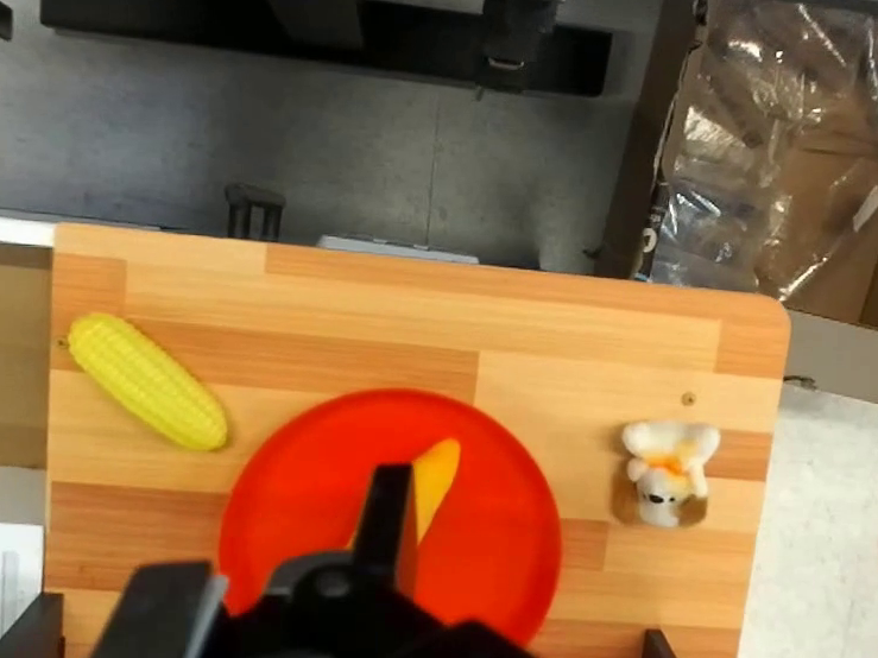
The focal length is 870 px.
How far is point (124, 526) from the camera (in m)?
0.47
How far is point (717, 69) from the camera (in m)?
0.98
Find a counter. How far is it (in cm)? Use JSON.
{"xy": [580, 358], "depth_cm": 47.5}
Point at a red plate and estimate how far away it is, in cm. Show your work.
Location: (497, 537)
Opposite edges: (231, 492), (560, 528)
Size in pixels = √((560 − 231)² + (528 − 492)²) = 331 px
Physical size ≈ 17.4 cm
Depth = focal length × physical size / size in pixels = 870 × 17.4 / 331 = 45.7 cm
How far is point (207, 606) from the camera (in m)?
0.10
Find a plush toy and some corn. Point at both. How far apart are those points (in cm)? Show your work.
Plush toy: at (673, 472), depth ≈ 44.8 cm
Corn: at (149, 380), depth ≈ 42.6 cm
Gap in the image plane ≈ 26.4 cm
Depth gap = 44.8 − 42.6 = 2.2 cm
Straight-line distance = √(gap in the image plane² + depth gap²) = √(26.4² + 2.2²) = 26.5 cm
